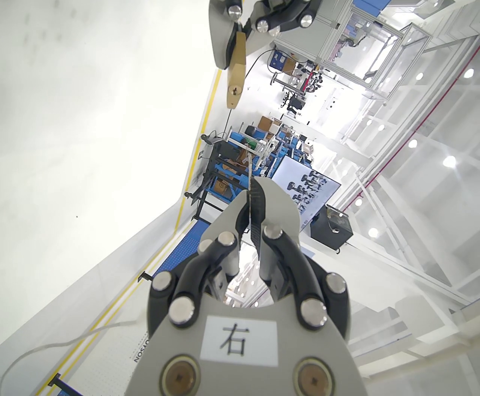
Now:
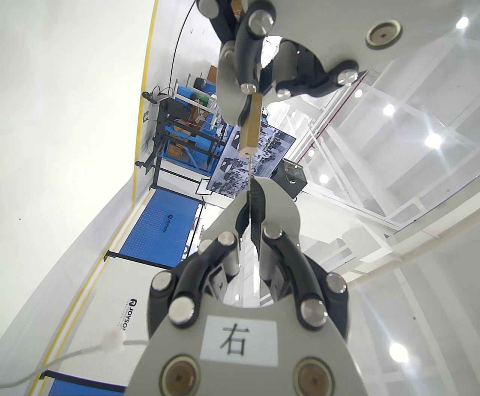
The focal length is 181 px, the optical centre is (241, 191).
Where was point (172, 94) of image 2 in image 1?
[226, 138]
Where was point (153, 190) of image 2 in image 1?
[195, 221]
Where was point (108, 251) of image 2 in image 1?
[143, 272]
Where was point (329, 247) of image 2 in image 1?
[378, 316]
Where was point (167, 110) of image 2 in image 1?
[219, 150]
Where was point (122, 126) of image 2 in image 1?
[181, 156]
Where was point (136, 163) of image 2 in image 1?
[185, 194]
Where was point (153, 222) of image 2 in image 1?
[188, 252]
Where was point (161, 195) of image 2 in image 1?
[200, 226]
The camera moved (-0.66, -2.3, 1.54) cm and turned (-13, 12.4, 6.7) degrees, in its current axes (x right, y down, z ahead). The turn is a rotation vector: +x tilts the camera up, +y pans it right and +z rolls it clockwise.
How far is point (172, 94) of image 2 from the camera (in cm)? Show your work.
In image 1: (226, 138)
Lens distortion: small
Corrected for the turn = (226, 138) rotated by (13, -12.4, -6.7) degrees = (172, 90)
Disparity in y = 90 - 94 = -4 px, too small to triangulate
Depth ~ 262.5 cm
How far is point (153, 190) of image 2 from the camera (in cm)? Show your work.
In image 1: (195, 221)
Lens distortion: small
Corrected for the turn = (195, 221) rotated by (13, -12.4, -6.7) degrees = (153, 188)
Disparity in y = 188 - 190 = -2 px, too small to triangulate
Depth ~ 348.7 cm
